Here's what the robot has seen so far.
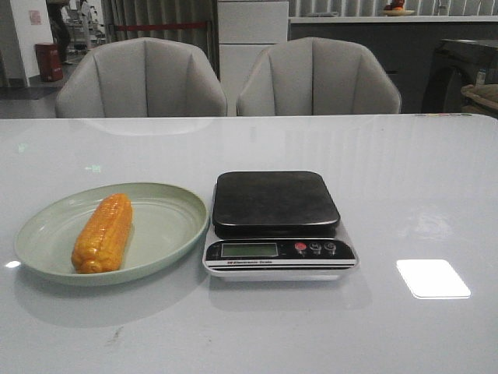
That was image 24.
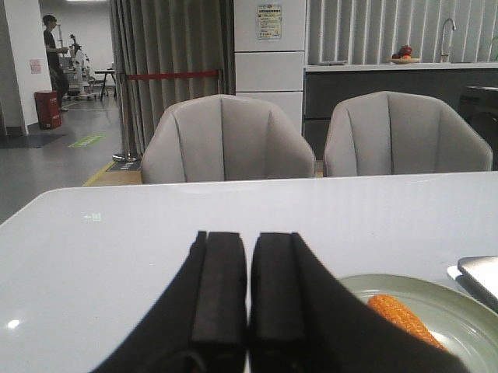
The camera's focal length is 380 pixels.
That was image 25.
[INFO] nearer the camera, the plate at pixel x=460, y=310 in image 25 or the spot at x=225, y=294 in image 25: the spot at x=225, y=294 in image 25
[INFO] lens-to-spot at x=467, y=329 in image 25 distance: 383 mm
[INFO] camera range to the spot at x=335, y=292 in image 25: 83 mm
